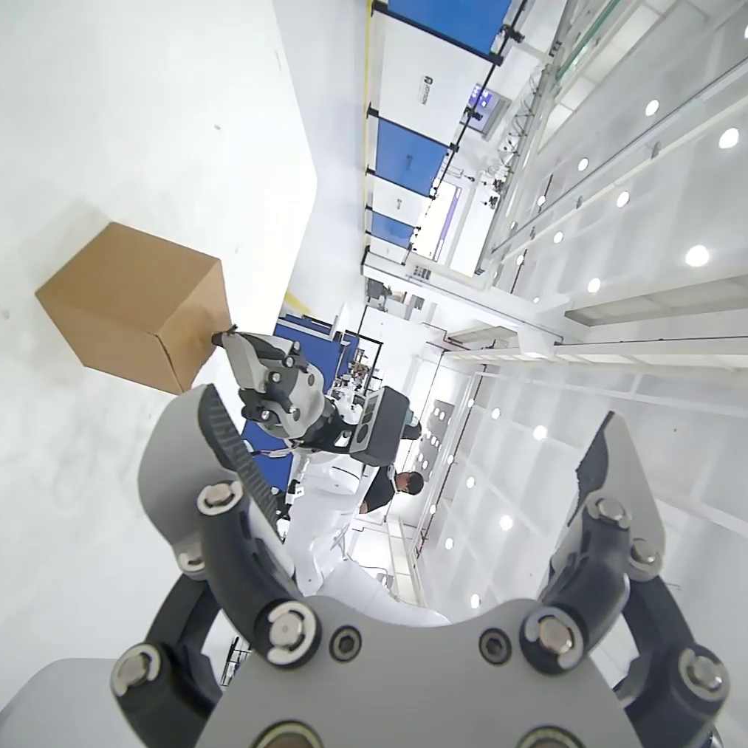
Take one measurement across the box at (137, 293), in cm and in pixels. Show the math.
True size ≈ 10.9 cm
Edge pixels: (110, 374), (157, 237)
Size in the image = √((157 − 110)² + (374 − 237)²) = 145 px
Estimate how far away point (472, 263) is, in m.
6.357
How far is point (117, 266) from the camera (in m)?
0.230
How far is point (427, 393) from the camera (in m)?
7.357
